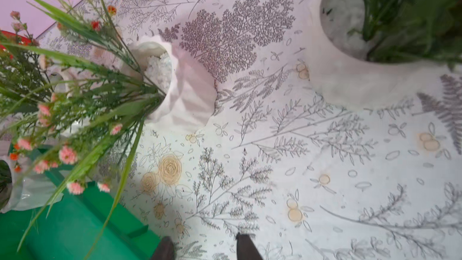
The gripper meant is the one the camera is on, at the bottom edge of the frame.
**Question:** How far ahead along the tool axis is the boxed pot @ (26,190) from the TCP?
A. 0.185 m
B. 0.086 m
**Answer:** A. 0.185 m

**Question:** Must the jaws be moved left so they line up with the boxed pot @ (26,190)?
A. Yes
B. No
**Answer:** A. Yes

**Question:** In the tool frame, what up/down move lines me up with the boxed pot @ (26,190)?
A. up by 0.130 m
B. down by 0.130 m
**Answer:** B. down by 0.130 m

